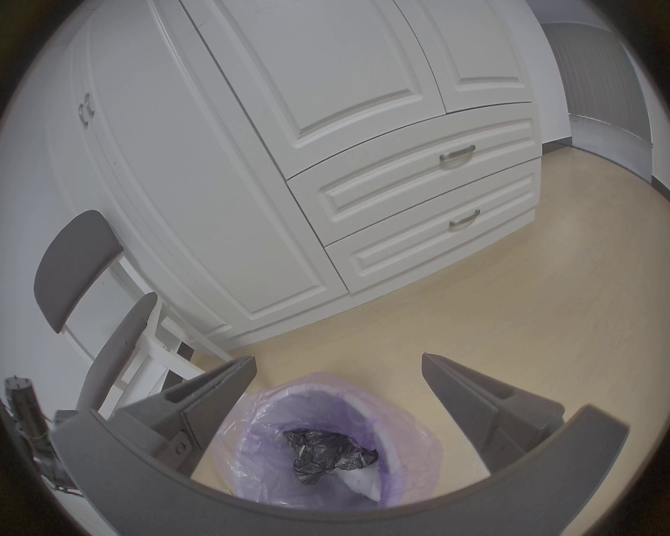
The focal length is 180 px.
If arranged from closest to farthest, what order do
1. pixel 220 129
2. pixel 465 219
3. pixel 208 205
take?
pixel 220 129, pixel 208 205, pixel 465 219

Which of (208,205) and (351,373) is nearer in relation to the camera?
(208,205)

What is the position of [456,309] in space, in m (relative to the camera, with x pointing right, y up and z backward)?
(0.335, -0.114, -0.438)

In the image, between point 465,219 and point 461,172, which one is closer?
point 461,172

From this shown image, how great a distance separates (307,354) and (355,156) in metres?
0.570

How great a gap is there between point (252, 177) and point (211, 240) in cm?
19.9

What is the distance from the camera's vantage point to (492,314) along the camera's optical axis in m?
0.372

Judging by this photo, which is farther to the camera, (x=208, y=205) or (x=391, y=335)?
(x=391, y=335)

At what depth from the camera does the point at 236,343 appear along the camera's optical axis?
685mm

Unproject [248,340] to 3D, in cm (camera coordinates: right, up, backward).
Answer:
(-36.0, -30.1, -67.9)

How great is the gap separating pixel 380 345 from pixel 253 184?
51.2 cm

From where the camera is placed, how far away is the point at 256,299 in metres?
0.538

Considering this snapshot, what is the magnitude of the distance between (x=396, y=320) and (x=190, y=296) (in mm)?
673

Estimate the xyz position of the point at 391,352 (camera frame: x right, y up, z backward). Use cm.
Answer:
(15.0, -22.1, -44.1)

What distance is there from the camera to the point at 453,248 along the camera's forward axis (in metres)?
0.510

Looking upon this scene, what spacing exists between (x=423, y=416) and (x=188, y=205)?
71.9 cm

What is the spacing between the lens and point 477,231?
47.2 cm

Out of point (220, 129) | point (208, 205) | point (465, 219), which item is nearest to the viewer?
point (220, 129)

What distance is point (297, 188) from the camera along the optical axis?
36.6 cm

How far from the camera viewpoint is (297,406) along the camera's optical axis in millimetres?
226

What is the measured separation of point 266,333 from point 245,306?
16.9cm

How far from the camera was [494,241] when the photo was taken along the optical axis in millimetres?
515

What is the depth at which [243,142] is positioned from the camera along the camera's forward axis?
29.8cm
